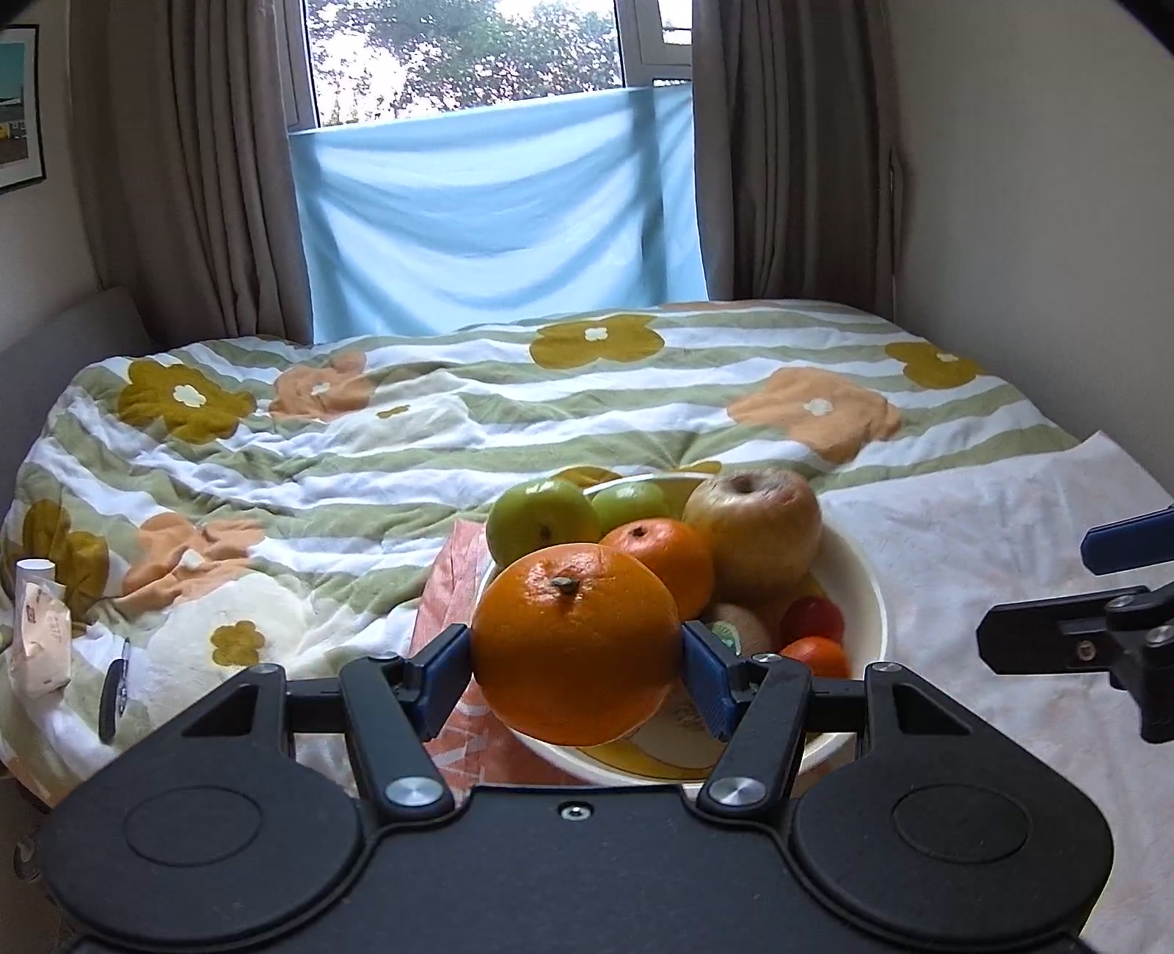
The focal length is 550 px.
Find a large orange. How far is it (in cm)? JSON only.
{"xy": [575, 646], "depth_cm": 12.1}
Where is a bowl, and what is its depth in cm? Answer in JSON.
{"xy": [869, 594], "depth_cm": 23.3}
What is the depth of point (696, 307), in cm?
120.4
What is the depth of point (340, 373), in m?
1.066
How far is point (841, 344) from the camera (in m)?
1.003
